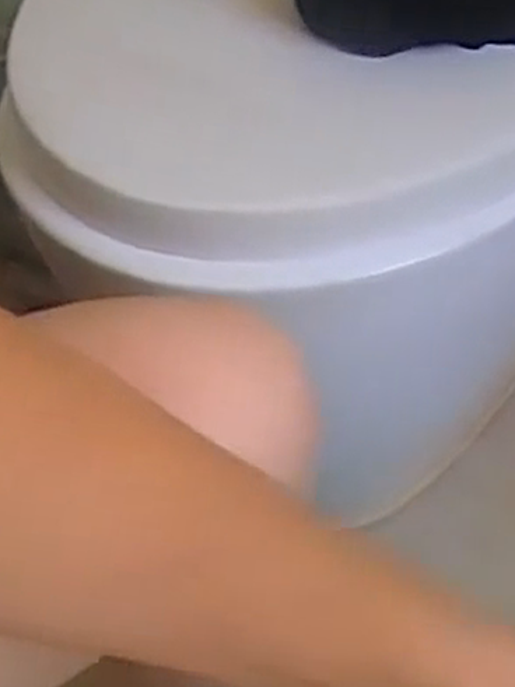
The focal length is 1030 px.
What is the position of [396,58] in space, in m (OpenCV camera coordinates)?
(0.076, -0.156, 0.544)

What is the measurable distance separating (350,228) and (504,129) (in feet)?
0.328

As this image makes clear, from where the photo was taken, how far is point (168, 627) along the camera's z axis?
0.289 m

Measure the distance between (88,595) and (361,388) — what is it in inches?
14.07

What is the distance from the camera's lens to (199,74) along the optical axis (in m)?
0.544

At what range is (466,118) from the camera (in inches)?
20.42

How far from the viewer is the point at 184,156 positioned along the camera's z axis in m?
0.506

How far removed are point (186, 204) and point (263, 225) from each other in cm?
3.8

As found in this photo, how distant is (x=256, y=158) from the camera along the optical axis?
0.502 metres

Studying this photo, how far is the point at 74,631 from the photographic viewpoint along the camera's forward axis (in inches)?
11.74

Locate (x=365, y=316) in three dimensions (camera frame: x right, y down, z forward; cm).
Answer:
(5.9, -1.5, 55.2)

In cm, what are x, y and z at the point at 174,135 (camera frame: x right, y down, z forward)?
(-4.1, -10.6, 51.8)

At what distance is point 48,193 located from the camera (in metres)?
0.531

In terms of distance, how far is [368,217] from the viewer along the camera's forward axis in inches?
19.43

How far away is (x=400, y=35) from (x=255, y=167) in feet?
0.411

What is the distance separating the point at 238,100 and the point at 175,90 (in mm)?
36

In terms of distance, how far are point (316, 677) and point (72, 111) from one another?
1.130 ft

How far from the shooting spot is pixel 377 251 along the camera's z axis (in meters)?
0.502
